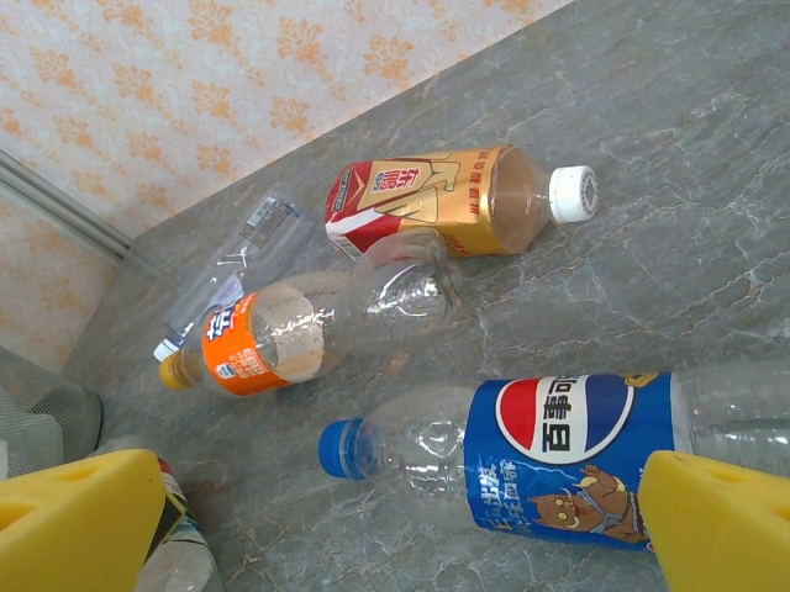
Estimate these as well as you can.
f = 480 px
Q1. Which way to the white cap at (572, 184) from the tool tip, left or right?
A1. right

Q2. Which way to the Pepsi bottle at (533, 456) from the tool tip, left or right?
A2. right

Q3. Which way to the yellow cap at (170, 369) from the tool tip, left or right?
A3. left

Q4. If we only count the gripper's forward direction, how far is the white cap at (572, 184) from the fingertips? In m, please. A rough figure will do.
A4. ~0.18 m

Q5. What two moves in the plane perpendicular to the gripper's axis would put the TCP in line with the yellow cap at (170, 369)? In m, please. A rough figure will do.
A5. left: 0.18 m; down: 0.15 m

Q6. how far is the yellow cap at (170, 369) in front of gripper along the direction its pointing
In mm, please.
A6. ~242 mm

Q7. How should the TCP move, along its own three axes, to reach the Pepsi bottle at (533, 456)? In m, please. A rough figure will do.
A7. right: 0.05 m; down: 0.06 m; forward: 0.06 m

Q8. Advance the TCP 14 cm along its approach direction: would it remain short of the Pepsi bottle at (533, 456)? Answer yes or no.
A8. no

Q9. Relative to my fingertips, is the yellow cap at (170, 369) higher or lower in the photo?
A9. higher

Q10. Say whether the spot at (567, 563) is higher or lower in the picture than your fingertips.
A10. lower

